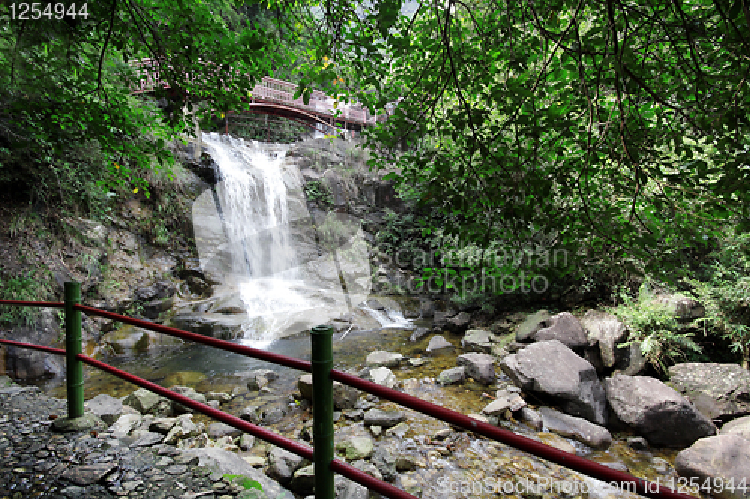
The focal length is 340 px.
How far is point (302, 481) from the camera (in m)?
3.105
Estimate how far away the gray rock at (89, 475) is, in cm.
193.8
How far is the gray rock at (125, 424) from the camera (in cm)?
377.7
